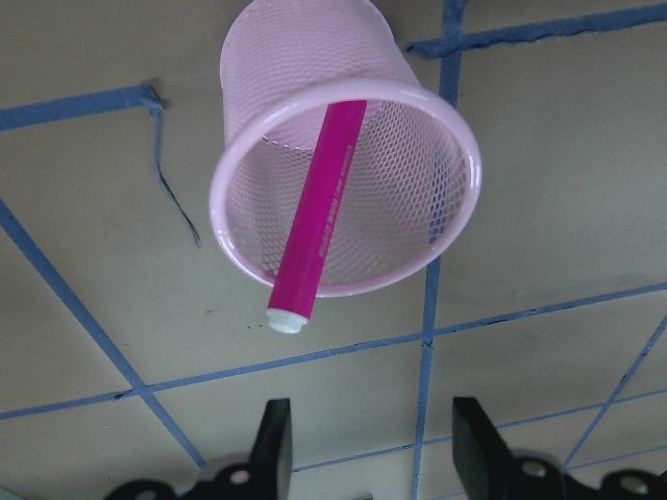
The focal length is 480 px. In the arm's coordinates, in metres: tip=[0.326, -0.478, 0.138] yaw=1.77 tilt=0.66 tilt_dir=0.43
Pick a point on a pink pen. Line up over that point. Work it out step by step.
Pink pen: pixel (302, 265)
Where the gripper would land: (307, 172)
Offset right in the image ≈ -0.015 m
Offset up in the image ≈ 0.036 m (measured parallel to the ground, though from here the point appears below the landing spot)
Image right, in the arm's axes = (cos(yaw), sin(yaw)) = (cos(1.77), sin(1.77)) = (-0.198, 0.980)
Image up, in the arm's axes = (-sin(yaw), cos(yaw)) = (-0.980, -0.198)
Move = offset right * image right + offset up * image up = -0.015 * (-0.198, 0.980) + 0.036 * (-0.980, -0.198) = (-0.032, -0.022) m
New position = tip + move = (0.326, -0.478) + (-0.032, -0.022) = (0.294, -0.500) m
Distance to move = sqrt((-0.032)^2 + (-0.022)^2) = 0.039 m
Lined up before the move (within 0.02 m)? 0.039 >= 0.02, so no
